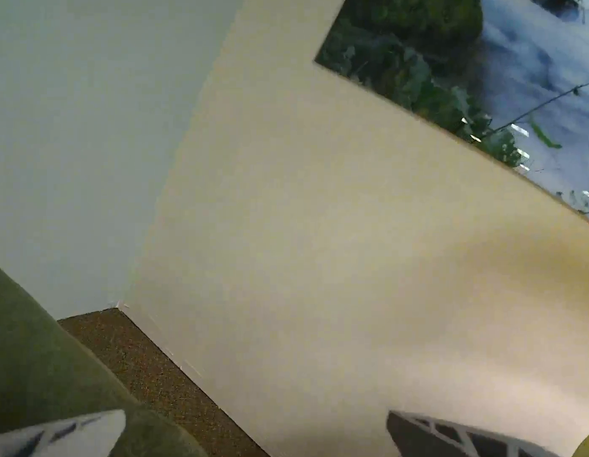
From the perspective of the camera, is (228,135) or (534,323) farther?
(228,135)

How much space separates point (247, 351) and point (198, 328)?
0.732ft

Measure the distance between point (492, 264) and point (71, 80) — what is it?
1137 mm

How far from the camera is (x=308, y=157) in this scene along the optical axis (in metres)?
1.233

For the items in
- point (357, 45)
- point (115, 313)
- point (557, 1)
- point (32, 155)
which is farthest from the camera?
point (115, 313)

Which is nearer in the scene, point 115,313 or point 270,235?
point 270,235

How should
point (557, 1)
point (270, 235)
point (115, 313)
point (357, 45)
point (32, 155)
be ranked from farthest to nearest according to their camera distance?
point (115, 313)
point (270, 235)
point (357, 45)
point (32, 155)
point (557, 1)

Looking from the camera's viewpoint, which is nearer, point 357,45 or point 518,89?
point 518,89

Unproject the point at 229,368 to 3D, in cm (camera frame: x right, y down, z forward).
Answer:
(-22.2, 48.8, 139.5)

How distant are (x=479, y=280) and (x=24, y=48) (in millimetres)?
1201

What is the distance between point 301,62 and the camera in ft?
4.051

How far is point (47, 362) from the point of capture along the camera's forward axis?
30.0 cm

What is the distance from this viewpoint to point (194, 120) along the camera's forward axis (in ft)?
4.651

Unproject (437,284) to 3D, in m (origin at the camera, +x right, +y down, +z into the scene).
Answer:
(0.374, 0.138, 1.072)

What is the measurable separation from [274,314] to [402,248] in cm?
45.4

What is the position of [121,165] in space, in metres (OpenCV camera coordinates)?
(-0.539, -0.212, 1.277)

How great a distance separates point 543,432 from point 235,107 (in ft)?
4.153

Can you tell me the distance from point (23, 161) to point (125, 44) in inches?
15.98

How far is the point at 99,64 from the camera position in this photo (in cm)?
104.6

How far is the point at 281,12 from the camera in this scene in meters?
1.259

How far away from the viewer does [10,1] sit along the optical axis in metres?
0.784

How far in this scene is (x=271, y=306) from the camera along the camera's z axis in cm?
130.3

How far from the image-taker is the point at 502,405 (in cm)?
99.0
